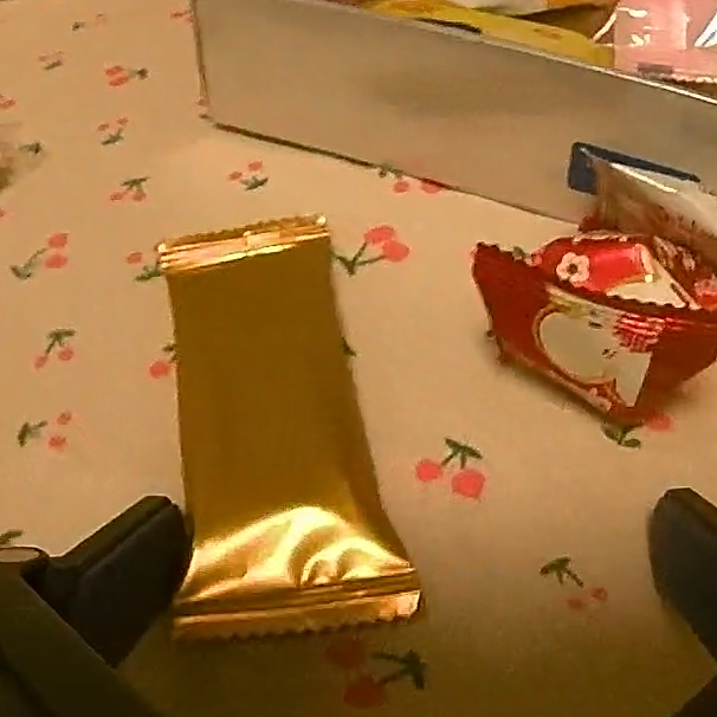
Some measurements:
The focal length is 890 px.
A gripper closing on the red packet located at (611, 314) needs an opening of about 1.7 in.
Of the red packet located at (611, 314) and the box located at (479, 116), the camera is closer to the red packet.
